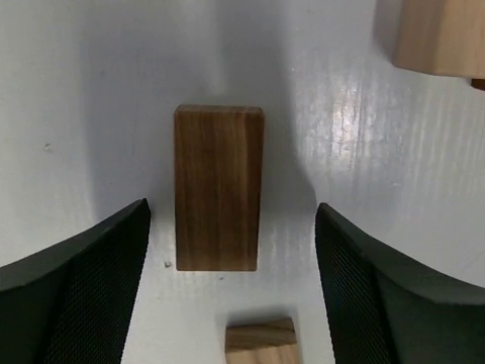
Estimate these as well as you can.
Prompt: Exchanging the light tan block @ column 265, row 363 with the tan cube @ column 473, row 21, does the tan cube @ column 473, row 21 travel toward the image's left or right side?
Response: left

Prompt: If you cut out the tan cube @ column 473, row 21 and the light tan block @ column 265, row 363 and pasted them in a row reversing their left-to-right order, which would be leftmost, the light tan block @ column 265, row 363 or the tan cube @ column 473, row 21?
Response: the tan cube

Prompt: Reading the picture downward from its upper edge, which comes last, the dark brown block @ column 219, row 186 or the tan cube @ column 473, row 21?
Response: the dark brown block

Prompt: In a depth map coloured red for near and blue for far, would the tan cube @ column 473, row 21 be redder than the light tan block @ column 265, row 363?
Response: yes

